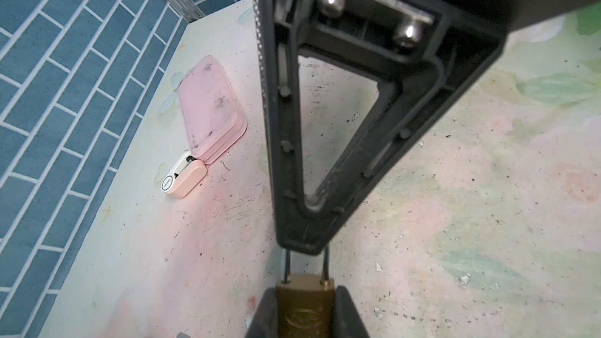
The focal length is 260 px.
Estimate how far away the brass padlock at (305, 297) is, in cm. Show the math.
Physical span: about 1.9 cm
Endpoints: (276, 299), (334, 296)
Span in pixels = sqrt((334 - 276)^2 + (299 - 296)^2) = 58 px
Depth = focal length * physical span / span in pixels = 260 * 1.9 / 58 = 8.5 cm
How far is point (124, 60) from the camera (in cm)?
57.0
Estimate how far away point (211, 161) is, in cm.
38.1
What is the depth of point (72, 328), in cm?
38.3
